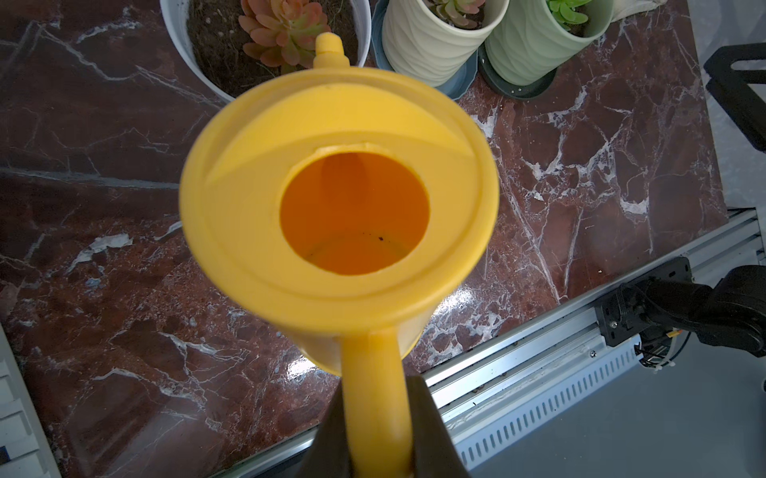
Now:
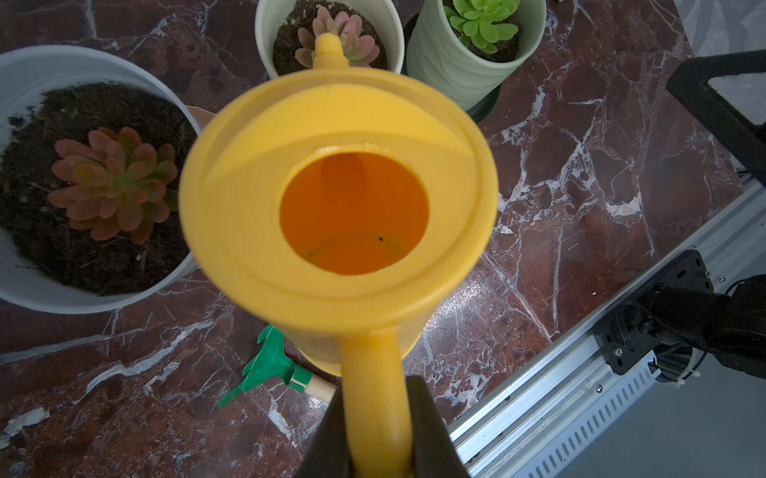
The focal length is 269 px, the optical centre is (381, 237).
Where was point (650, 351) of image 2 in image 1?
[637, 335]
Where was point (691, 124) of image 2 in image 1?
[696, 153]
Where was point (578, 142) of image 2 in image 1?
[606, 141]
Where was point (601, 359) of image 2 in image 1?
[597, 330]
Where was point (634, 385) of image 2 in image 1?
[621, 361]
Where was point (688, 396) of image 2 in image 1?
[665, 380]
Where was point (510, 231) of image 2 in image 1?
[541, 198]
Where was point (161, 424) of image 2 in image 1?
hidden
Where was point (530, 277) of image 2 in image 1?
[551, 242]
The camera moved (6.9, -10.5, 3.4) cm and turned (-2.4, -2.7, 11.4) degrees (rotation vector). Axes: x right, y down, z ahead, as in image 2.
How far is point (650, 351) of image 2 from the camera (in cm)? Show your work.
Match in image 1: (637, 335)
Lens distortion: small
Corrected for the turn = (637, 335) rotated by (2.4, 2.7, -11.4) degrees = (673, 272)
Shift in y = 272 − 351 = -79 px
Pixels from centre = 272 − 237 = 35 px
Depth = (focal length × move down − pixels from centre × move ahead) ÷ shift = (269 × (-10.5) − 35 × 3.4) ÷ (-79) = (-2824.5 − 119) ÷ (-79) = -2943.5 ÷ (-79) = 37.3 cm
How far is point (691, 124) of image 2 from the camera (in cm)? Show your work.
Match in image 1: (696, 153)
Lens distortion: small
Corrected for the turn = (696, 153) rotated by (2.4, 2.7, -11.4) degrees = (708, 68)
Shift in y = 68 − 124 = -56 px
Pixels from centre = 68 − 237 = -169 px
Depth = (focal length × move down − pixels from centre × move ahead) ÷ shift = (269 × (-10.5) − (-169) × 3.4) ÷ (-56) = (-2824.5 − (-574.6)) ÷ (-56) = -2249.9 ÷ (-56) = 40.2 cm
